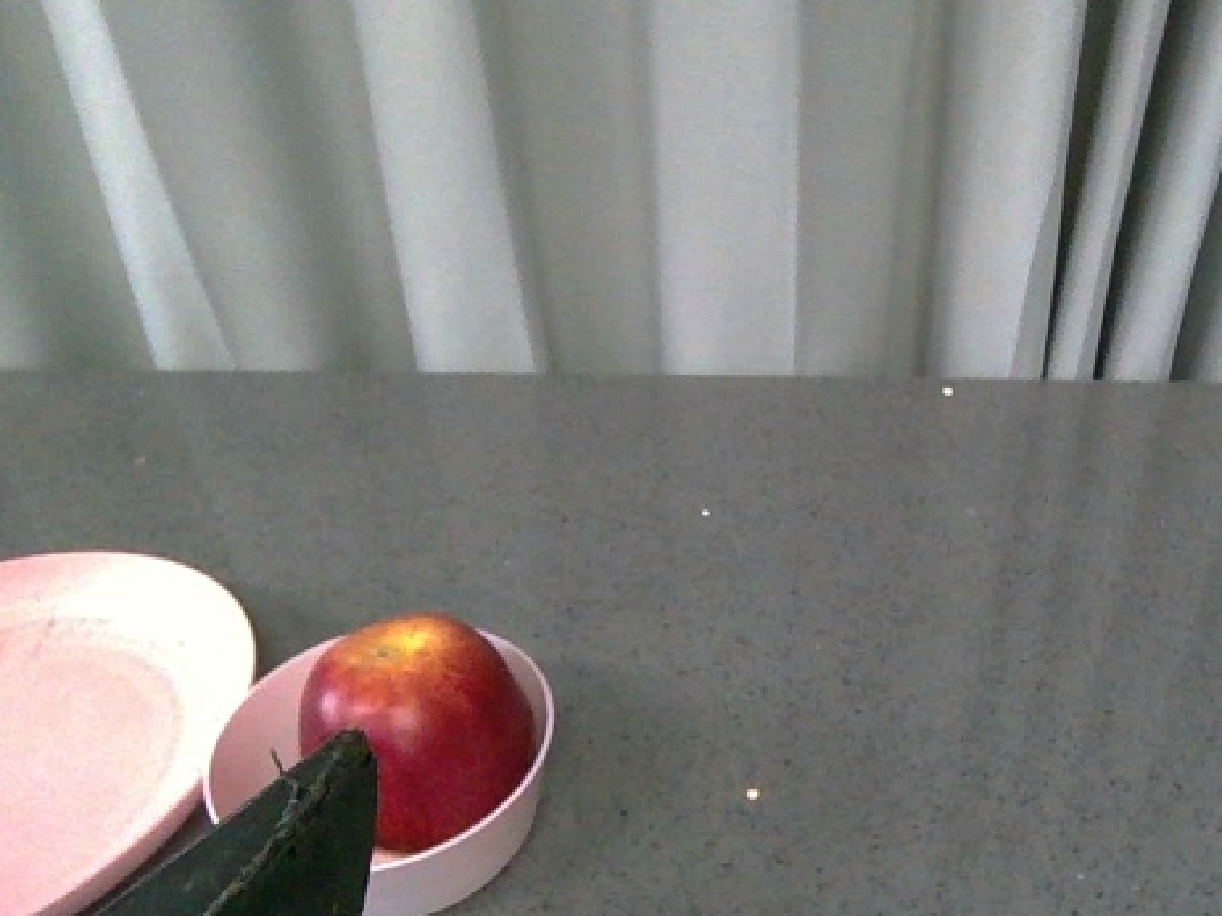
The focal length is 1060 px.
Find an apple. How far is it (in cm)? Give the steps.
Pixel: (444, 716)
Edges: (344, 637), (491, 810)
Apparent size = √((491 − 344)² + (810 − 637)²) = 227 px
True size ≈ 7.8 cm
Depth = focal length × true size / apparent size = 1060 × 7.8 / 227 = 36.4 cm
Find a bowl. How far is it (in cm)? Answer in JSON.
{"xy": [420, 883], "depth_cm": 34.2}
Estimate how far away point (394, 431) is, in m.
0.653
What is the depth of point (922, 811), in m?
0.396
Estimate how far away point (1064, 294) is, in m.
0.666
